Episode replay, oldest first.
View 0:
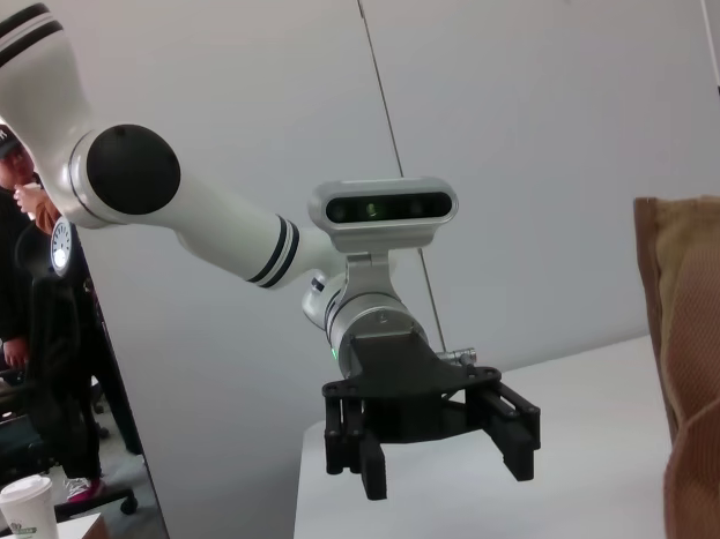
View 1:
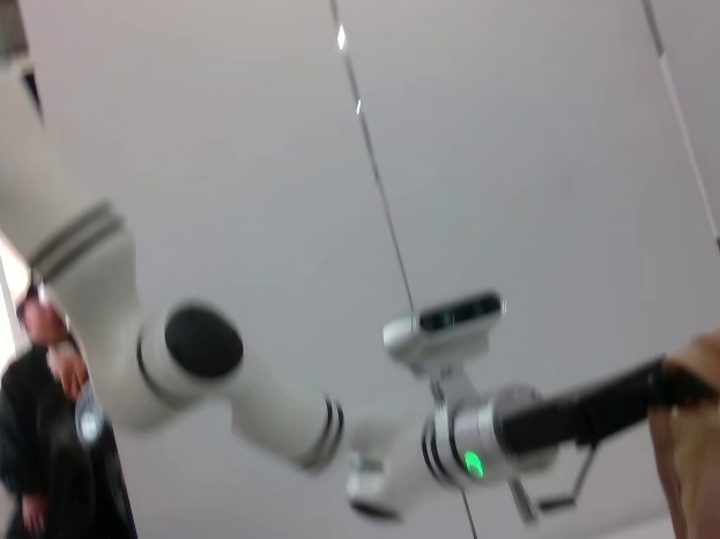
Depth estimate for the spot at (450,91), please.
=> approximately 90.4 cm
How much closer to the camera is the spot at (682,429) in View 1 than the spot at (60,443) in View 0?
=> 169.3 cm
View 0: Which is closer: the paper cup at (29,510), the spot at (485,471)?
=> the spot at (485,471)
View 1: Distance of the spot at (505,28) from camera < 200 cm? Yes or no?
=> yes
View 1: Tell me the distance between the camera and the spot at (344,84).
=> approximately 89.8 cm
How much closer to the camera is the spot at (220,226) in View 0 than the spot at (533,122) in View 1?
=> 40.6 cm
